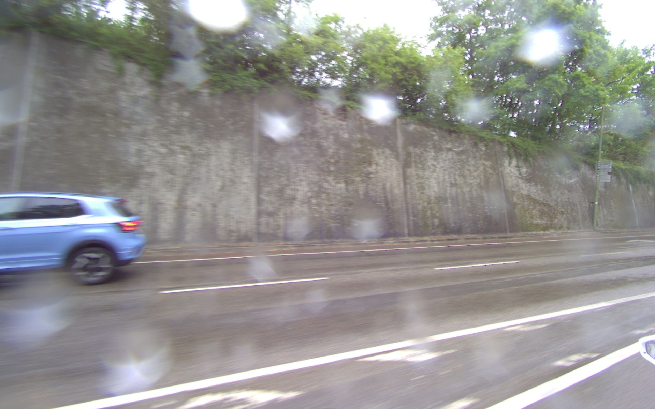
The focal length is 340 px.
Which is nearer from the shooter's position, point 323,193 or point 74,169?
point 74,169

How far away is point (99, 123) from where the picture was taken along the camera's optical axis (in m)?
9.37

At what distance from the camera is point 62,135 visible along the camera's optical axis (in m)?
8.94

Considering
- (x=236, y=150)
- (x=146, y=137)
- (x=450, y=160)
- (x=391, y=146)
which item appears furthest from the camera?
(x=450, y=160)

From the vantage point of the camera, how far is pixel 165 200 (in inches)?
384

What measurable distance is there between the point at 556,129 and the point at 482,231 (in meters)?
9.37

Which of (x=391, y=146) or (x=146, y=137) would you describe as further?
(x=391, y=146)

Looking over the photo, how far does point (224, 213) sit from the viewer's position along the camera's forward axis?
10.4 m

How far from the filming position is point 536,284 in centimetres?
655

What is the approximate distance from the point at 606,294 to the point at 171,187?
34.5 ft

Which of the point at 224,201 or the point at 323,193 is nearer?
the point at 224,201

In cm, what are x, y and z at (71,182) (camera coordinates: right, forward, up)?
(-681, 885, 62)

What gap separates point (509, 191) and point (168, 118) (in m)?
15.3

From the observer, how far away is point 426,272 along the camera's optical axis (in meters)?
7.45

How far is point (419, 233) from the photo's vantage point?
536 inches

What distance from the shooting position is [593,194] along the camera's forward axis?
19283 mm

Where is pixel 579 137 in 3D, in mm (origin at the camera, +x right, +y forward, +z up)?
(15832, 21338, 4228)

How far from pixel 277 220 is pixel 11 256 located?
21.9 ft

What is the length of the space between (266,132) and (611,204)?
21390 mm

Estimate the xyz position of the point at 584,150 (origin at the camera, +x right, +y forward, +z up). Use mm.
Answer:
(16413, 21624, 3487)

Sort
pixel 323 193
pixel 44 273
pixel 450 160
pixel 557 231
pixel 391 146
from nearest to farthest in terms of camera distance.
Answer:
pixel 44 273 < pixel 323 193 < pixel 391 146 < pixel 450 160 < pixel 557 231

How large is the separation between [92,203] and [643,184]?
1193 inches

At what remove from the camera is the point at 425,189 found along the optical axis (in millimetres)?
14164
